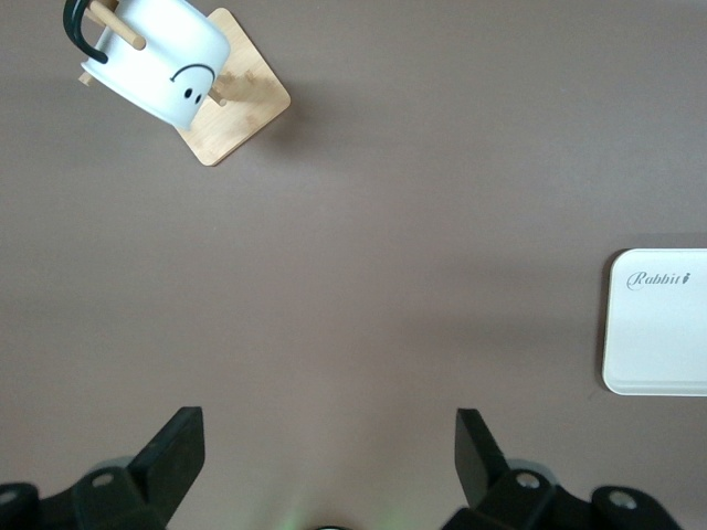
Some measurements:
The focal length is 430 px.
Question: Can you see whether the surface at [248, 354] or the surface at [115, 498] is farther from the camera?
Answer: surface at [248, 354]

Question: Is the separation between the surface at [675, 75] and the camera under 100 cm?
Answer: Yes

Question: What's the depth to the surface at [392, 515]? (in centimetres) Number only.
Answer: 69.5

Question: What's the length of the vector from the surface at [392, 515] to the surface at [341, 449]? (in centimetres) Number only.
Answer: 14.0

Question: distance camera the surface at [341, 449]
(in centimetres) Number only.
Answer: 68.3

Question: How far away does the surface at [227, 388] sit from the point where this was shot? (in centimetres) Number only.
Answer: 67.8

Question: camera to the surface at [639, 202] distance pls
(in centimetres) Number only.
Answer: 60.3

